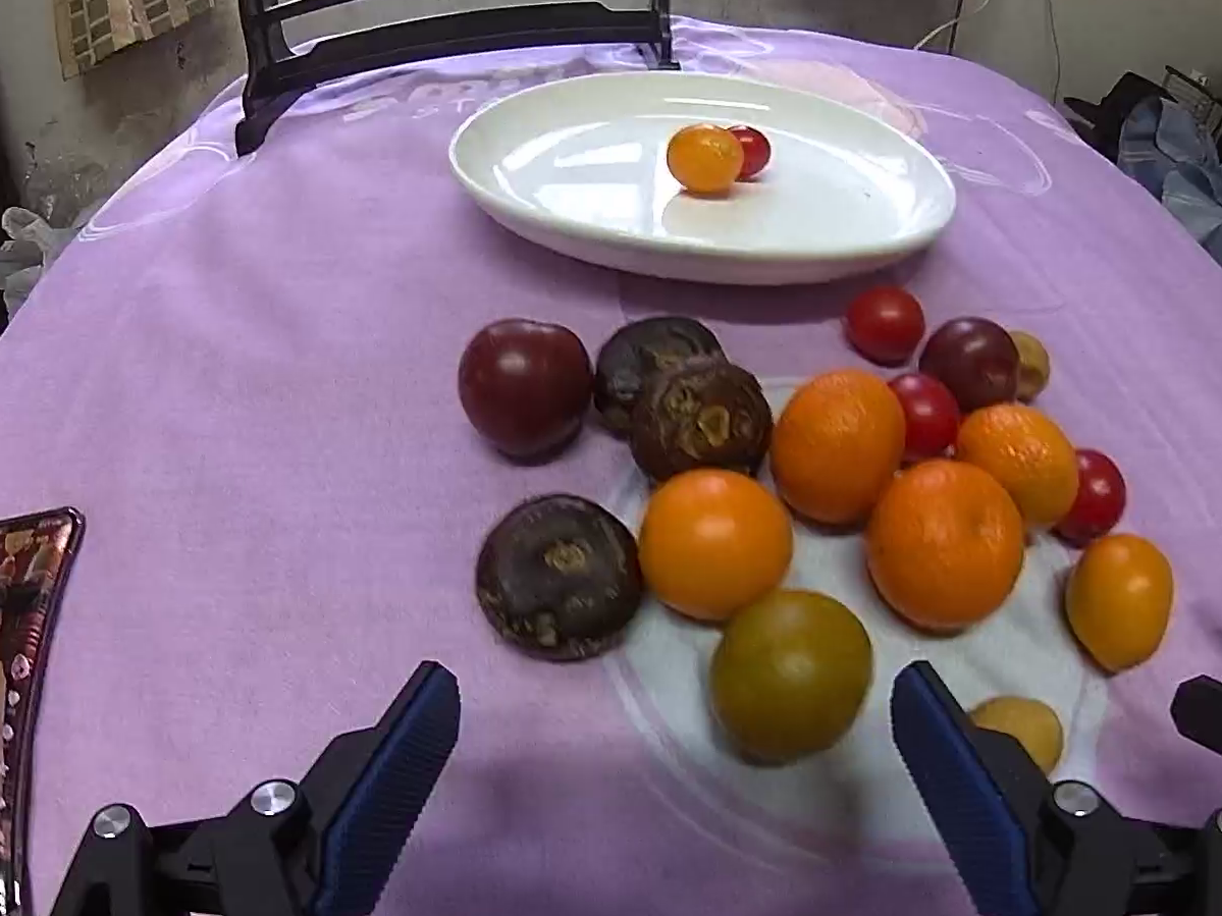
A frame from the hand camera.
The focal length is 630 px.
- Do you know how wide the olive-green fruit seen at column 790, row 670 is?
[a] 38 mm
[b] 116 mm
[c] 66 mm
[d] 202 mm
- [a] 38 mm
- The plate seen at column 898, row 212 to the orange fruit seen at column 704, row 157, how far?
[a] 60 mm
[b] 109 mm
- [b] 109 mm
